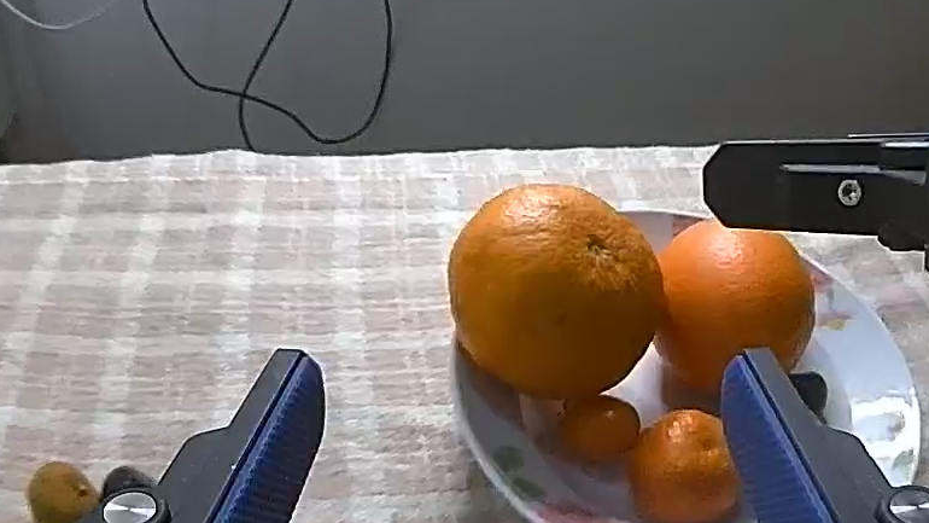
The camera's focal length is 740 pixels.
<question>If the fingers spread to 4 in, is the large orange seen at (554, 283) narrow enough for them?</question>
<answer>yes</answer>
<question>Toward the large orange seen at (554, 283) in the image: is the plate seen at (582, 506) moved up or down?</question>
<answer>up</answer>
